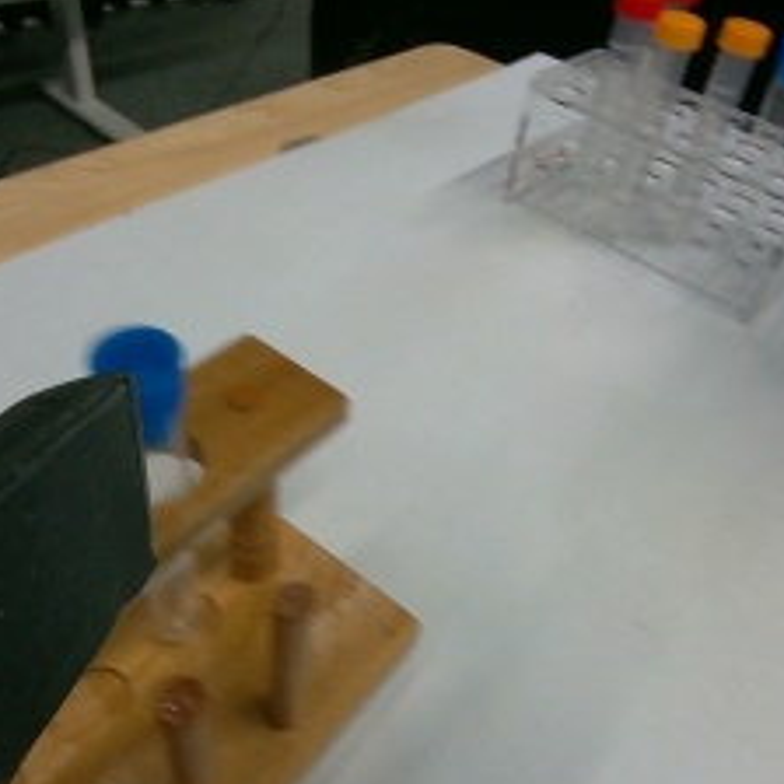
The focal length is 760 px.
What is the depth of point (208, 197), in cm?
40.2
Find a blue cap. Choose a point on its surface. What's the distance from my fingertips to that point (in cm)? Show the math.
Where the fingertips would meet: pixel (502, 426), depth ≈ 11.4 cm
Blue cap: pixel (134, 348), depth ≈ 13.6 cm
Ahead = object depth − fingertip depth = 13.6 − 11.4 = 2.2 cm
Right of the fingertips ≈ -6.4 cm
Down from the fingertips ≈ -1.2 cm
Distance = √(ahead² + right² + down²) = √(2.2² + (-6.4)² + (-1.2)²) = 6.9 cm
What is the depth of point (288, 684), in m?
0.178
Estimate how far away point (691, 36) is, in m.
0.347
